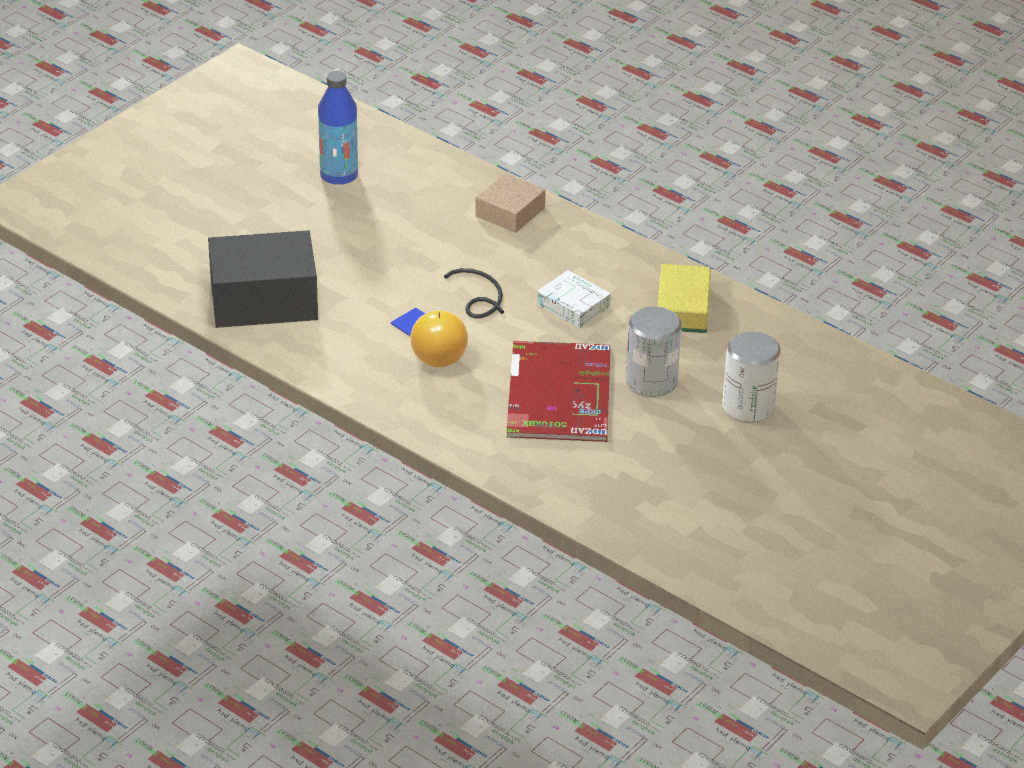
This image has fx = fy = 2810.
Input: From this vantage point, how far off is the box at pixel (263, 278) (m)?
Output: Around 4.03m.
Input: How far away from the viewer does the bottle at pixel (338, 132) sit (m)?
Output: Around 4.29m.
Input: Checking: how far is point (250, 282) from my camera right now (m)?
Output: Around 4.02m.
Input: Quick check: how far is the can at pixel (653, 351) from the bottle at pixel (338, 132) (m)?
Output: Around 0.69m.
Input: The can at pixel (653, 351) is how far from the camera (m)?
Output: Around 3.91m.
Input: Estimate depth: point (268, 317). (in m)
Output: Around 4.07m.
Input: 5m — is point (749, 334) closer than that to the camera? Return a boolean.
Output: True
